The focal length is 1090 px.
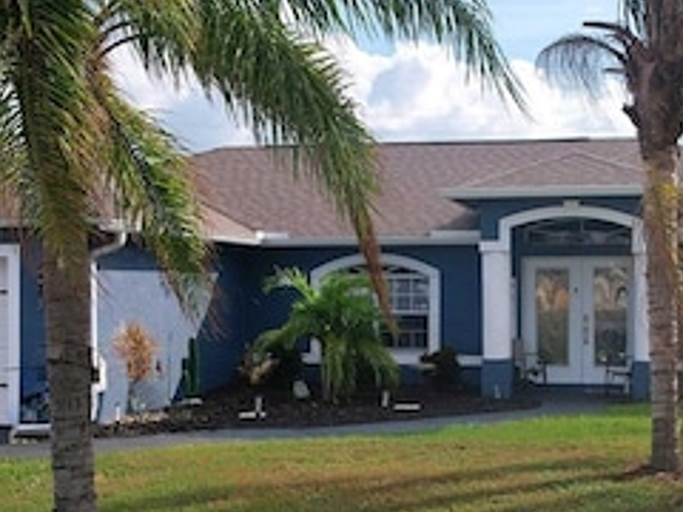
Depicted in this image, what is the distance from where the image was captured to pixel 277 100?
6.90 metres

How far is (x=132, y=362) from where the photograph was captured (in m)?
15.0

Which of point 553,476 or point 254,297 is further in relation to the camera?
point 254,297

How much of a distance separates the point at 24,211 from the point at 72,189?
44 centimetres

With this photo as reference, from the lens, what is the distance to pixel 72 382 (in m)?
7.13

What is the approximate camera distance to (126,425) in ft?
47.8

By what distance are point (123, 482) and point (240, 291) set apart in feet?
27.3

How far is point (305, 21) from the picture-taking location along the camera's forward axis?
7.47m

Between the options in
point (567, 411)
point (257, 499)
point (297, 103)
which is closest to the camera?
point (297, 103)

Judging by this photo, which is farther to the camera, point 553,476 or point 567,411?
point 567,411

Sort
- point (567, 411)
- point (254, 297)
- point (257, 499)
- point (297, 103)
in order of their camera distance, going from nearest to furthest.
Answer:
point (297, 103)
point (257, 499)
point (567, 411)
point (254, 297)

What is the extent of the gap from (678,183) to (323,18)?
391 centimetres

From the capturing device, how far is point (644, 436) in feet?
41.0

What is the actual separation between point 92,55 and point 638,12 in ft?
17.3

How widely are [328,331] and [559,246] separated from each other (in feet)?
15.0

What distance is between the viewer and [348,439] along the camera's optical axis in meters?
13.2

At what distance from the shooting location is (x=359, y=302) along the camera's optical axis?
16031mm

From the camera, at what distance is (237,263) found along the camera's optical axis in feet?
60.8

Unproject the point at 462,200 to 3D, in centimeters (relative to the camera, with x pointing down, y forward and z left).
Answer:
(-87, 1732, -194)

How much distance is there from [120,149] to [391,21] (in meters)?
2.10

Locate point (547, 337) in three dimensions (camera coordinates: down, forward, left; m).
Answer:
(1.41, 18.53, -3.56)

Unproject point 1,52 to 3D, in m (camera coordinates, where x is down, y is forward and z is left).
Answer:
(-1.13, 6.18, 1.89)

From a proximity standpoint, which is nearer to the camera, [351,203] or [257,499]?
[351,203]
